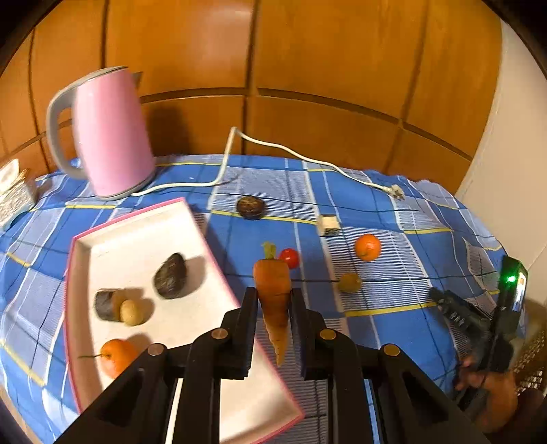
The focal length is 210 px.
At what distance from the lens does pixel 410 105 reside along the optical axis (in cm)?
36.9

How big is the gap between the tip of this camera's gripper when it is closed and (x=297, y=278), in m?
0.124

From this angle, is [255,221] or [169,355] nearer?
[169,355]

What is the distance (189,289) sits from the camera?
0.212 metres

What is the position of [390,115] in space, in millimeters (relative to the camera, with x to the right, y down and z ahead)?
(298, -309, 401)

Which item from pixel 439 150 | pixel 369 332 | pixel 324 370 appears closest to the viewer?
pixel 324 370

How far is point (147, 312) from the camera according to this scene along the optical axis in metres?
0.184

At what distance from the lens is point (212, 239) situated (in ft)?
0.898

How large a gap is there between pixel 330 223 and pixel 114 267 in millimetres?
304

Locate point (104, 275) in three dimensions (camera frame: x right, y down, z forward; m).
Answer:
(-0.216, 0.047, 0.204)

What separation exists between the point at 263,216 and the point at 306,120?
0.907ft

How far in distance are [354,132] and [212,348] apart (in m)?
0.531

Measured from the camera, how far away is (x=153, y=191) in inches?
13.02

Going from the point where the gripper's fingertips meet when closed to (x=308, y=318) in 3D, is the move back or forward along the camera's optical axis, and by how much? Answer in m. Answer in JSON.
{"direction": "back", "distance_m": 0.045}

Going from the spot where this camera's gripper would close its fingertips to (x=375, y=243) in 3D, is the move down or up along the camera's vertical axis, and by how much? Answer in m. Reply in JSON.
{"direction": "up", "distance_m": 0.028}

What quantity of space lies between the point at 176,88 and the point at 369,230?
19.58 inches

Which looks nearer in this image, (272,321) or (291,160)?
(272,321)

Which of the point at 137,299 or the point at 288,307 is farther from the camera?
the point at 137,299

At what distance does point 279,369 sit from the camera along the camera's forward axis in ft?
0.554

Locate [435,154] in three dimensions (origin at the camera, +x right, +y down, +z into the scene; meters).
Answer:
(0.504, -0.258, 0.464)

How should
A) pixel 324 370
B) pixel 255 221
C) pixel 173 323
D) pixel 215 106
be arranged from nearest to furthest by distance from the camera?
pixel 324 370 → pixel 173 323 → pixel 255 221 → pixel 215 106

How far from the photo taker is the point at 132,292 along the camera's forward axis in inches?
7.76

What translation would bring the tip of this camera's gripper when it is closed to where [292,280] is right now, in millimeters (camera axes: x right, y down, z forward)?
(25, 16, 116)

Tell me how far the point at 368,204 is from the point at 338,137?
198 mm

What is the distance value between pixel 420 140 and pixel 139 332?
72.1 cm

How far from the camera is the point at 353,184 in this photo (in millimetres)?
402

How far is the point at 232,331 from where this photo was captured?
7.7 centimetres
